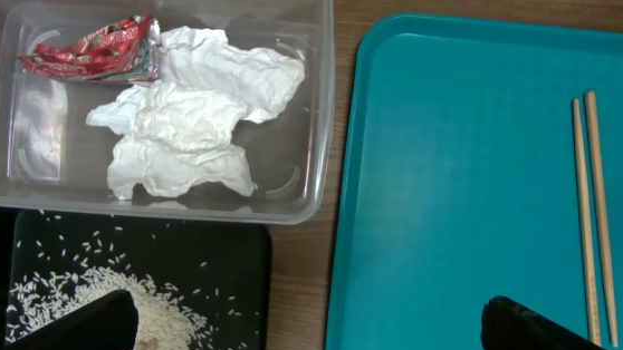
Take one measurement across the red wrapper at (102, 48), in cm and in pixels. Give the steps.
True span: about 11.1 cm
Opposite edges: (33, 51), (154, 47)
Span in pixels = sqrt((154 - 33)^2 + (51 - 47)^2) = 121 px
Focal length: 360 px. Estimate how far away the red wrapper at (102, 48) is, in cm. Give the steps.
Depth = focal length * true span / span in pixels = 360 * 11.1 / 121 = 33.0 cm
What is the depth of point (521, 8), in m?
0.356
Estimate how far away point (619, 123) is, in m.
0.349
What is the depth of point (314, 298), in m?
0.348
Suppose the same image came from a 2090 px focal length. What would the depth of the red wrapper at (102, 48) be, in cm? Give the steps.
Depth = focal length * true span / span in pixels = 2090 * 11.1 / 121 = 191.7 cm
